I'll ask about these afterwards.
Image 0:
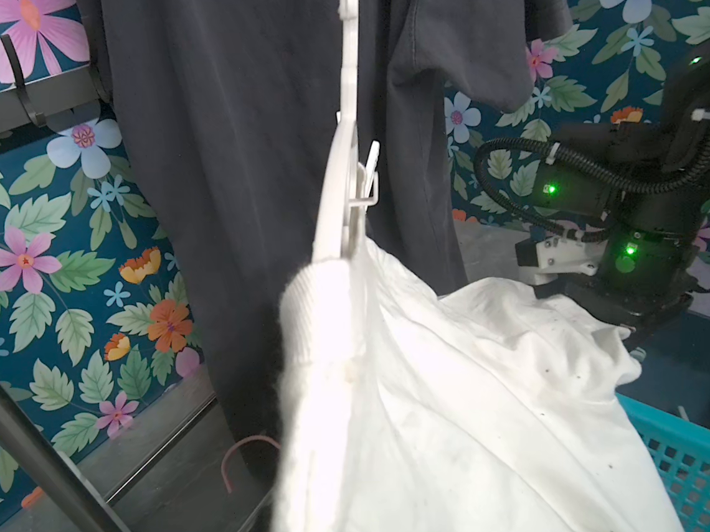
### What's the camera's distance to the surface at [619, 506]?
Its depth is about 11.6 inches.

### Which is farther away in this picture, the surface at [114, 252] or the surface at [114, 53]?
Farther: the surface at [114, 252]

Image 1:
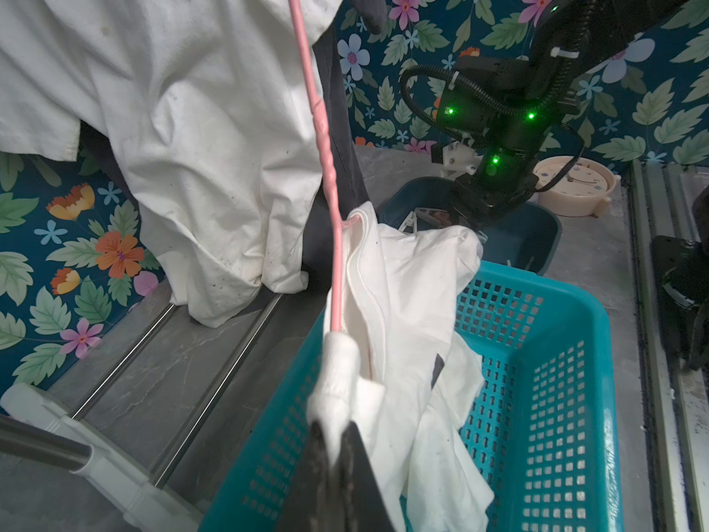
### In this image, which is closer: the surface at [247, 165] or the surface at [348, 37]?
The surface at [247, 165] is the nearer one.

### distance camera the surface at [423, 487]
Estimated at 10.1 inches.

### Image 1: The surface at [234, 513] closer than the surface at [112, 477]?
yes

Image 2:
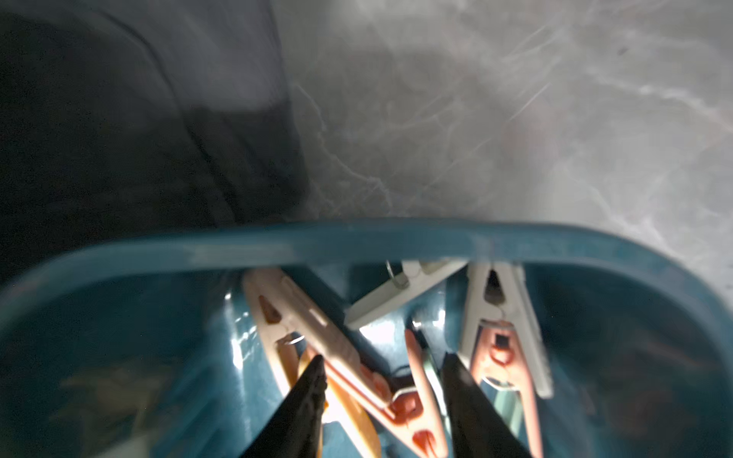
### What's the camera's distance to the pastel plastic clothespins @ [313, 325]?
The pastel plastic clothespins @ [313, 325] sits about 4.0 inches away.

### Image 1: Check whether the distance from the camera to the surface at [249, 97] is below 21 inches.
yes

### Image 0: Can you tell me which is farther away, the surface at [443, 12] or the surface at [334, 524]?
Looks like the surface at [443, 12].

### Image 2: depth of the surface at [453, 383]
Its depth is about 2.7 inches.

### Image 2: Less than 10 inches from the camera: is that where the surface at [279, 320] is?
yes

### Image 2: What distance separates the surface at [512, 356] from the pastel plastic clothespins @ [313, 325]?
About 3.2 inches.

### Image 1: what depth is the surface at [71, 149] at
About 12.2 inches from the camera.

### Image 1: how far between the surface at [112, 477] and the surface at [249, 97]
It comes to 14.9 inches.

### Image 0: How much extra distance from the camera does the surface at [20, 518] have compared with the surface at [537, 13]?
By about 3.1 inches.

